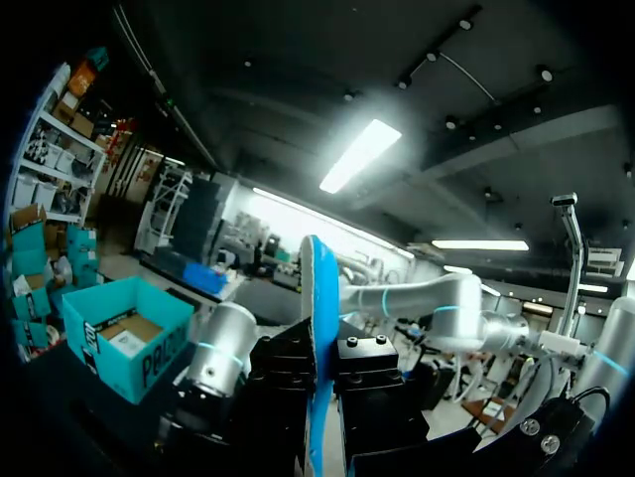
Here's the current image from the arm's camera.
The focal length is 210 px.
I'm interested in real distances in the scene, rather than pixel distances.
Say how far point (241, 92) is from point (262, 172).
Approximately 2.30 metres.
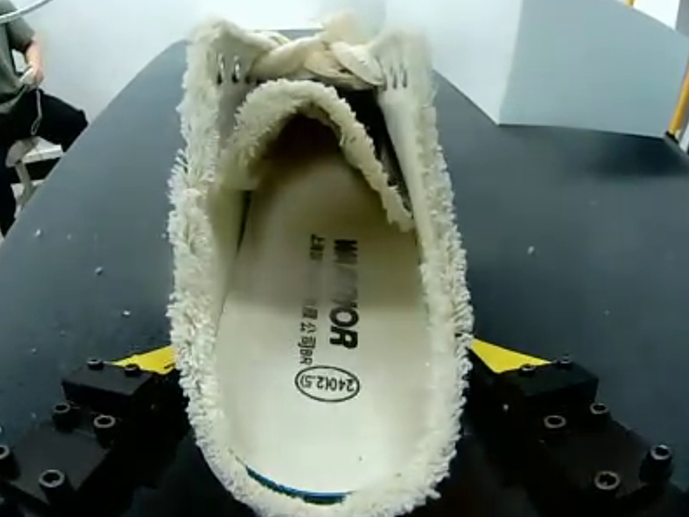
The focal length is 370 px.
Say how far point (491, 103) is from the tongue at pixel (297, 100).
Approximately 0.25 metres.
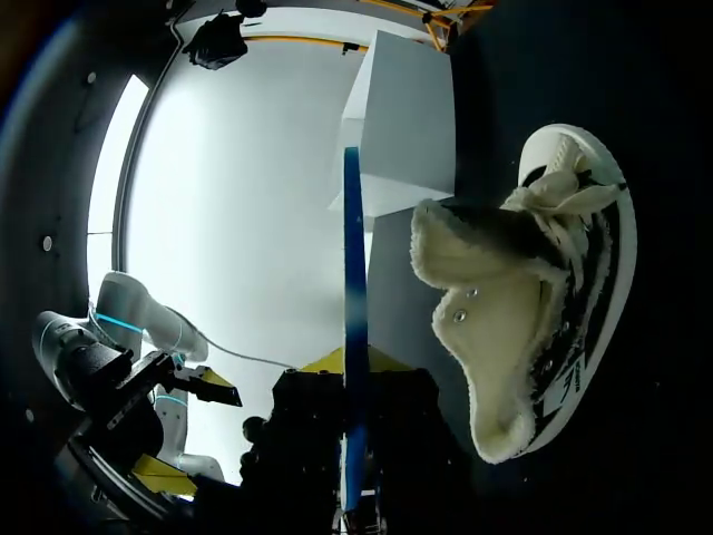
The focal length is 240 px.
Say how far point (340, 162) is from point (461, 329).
Approximately 0.61 metres.
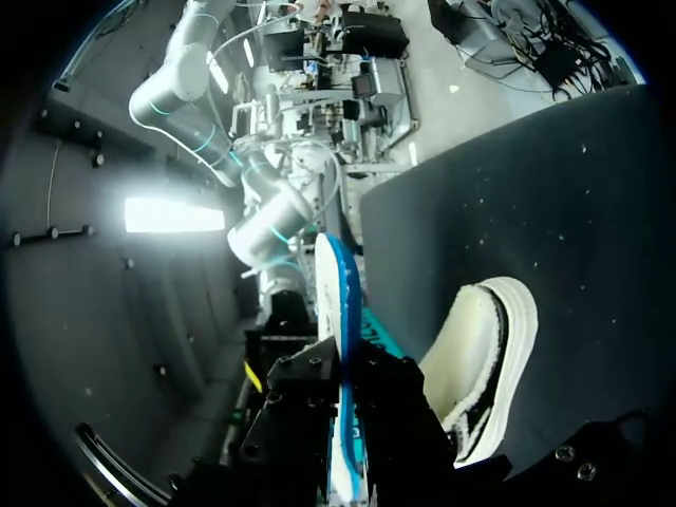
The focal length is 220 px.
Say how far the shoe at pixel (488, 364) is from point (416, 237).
Approximately 0.26 metres.
